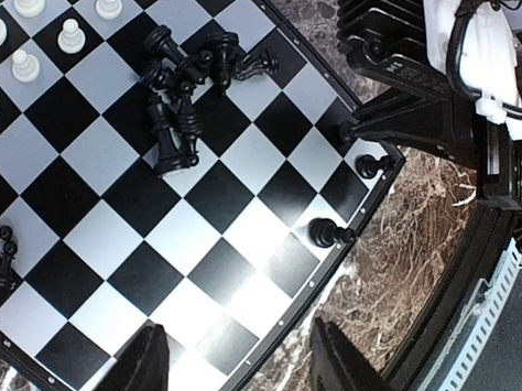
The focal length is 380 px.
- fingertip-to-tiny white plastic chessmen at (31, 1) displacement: left: 4.6 inches; up: 3.3 inches; forward: 5.4 inches
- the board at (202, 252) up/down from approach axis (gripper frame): down: 2.1 inches
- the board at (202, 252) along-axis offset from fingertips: 4.0 inches
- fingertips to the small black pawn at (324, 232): 5.6 inches
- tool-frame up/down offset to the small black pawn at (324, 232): down: 2.2 inches
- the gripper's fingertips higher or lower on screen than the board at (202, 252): lower
